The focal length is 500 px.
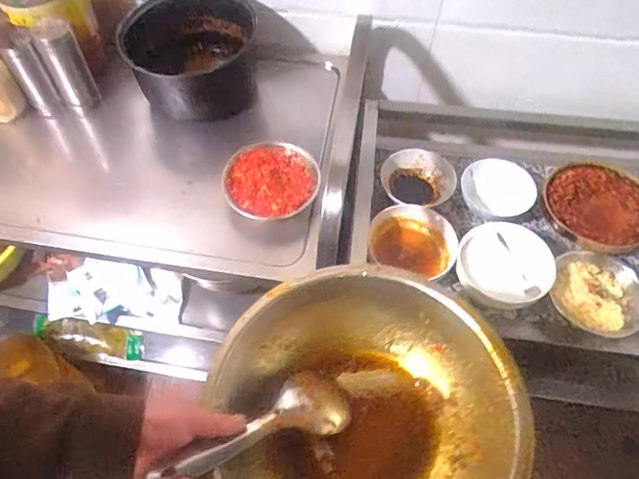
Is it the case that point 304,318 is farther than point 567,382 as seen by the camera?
No

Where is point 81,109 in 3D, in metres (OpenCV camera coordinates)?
(-0.422, -0.230, 0.862)

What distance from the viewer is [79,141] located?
0.913 meters

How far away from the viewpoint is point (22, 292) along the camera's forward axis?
3.164ft

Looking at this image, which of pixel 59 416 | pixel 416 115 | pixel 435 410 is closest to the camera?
pixel 59 416

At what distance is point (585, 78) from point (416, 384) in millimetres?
770

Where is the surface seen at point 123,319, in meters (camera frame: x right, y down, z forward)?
(-0.394, 0.161, 0.982)

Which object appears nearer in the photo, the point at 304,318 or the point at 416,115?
the point at 304,318

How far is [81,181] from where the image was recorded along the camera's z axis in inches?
37.88

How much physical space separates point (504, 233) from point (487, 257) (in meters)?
0.056

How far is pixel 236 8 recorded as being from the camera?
858mm

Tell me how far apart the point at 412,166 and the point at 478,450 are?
561 millimetres

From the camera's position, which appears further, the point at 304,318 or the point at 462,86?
the point at 462,86

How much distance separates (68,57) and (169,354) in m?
0.758

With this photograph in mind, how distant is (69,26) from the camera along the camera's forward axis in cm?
76.5

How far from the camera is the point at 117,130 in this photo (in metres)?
0.885

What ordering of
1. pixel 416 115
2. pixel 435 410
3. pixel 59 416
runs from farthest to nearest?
pixel 416 115 > pixel 435 410 > pixel 59 416

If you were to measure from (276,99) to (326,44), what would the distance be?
0.159 meters

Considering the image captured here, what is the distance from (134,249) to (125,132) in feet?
0.875

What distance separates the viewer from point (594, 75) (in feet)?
3.290

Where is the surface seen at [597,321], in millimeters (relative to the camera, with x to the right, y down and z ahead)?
(432, 128, 813)

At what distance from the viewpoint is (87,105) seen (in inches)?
33.62

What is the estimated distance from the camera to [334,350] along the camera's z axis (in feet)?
1.909
